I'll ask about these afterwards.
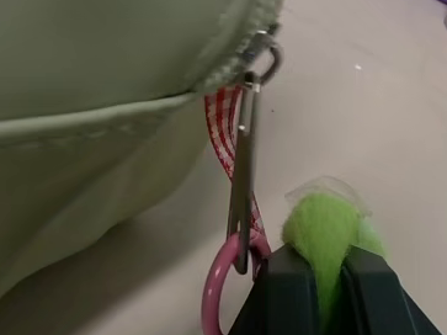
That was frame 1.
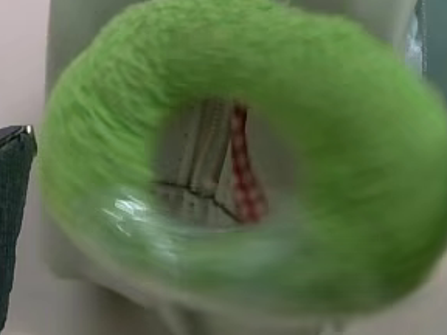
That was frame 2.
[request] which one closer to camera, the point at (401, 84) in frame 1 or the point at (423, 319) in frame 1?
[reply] The point at (423, 319) in frame 1.
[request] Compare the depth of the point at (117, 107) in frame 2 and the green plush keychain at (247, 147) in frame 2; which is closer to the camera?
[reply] The point at (117, 107) in frame 2 is nearer the lens.
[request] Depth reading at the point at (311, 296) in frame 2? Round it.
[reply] The camera is 4 in from the point at (311, 296) in frame 2.
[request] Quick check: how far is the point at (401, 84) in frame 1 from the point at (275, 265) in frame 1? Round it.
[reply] Best guess: 8 in.
